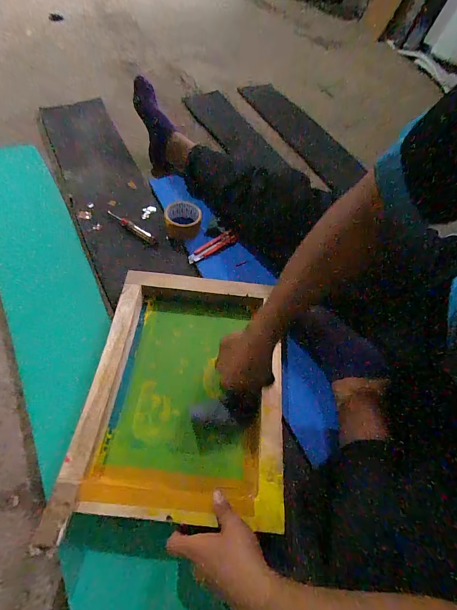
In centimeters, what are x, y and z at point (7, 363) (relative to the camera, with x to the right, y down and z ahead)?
(-40.0, 10.6, 55.4)

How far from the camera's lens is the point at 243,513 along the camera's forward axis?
0.43 m

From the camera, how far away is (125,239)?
0.74 metres

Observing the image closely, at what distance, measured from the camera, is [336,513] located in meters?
0.41

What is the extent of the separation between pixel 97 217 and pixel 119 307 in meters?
0.27

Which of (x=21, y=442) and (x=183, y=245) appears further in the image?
(x=183, y=245)

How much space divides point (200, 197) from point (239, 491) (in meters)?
0.57

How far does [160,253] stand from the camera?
29.75 inches

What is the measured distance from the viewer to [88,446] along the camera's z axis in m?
0.46

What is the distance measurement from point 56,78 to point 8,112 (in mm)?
142

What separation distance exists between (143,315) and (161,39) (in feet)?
1.39

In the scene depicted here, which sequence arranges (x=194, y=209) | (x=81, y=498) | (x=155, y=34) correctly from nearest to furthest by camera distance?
(x=155, y=34) → (x=81, y=498) → (x=194, y=209)

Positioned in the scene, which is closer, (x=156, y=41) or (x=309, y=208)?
(x=156, y=41)

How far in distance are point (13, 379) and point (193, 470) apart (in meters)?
0.36

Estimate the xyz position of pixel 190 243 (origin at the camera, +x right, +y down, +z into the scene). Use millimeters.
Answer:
(-94, -151, 751)

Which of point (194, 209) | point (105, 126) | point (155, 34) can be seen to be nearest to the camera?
point (155, 34)

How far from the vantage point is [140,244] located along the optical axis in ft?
2.41

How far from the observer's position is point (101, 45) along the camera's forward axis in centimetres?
40.2

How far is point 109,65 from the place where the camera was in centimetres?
44.7

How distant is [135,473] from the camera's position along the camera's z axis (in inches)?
17.88

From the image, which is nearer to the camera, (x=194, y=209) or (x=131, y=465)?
(x=131, y=465)

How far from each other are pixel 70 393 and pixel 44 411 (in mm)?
51

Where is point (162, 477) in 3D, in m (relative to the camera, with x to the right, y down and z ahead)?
(-0.099, 0.258, 0.458)
